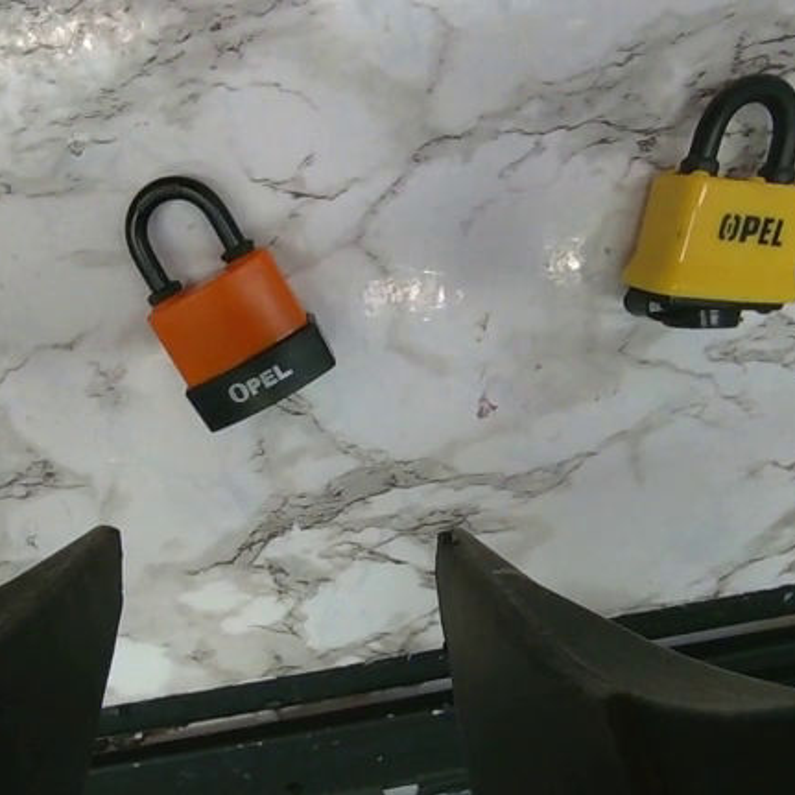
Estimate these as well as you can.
If the camera image is displayed rotated a half-turn, which side, right or left, would the black shackle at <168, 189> be on relative to the yellow padlock at <722, 240>?
Right.

Which is horizontally closer to the image's left edge, the black shackle or the yellow padlock at <722, 240>?
The black shackle.

If you covered the half of the photo that doesn't show the orange padlock at <238, 336>, which half would stay visible, left or right?
Left.

Would turning the camera right swing it toward or away from the orange padlock at <238, 336>?
Away from.

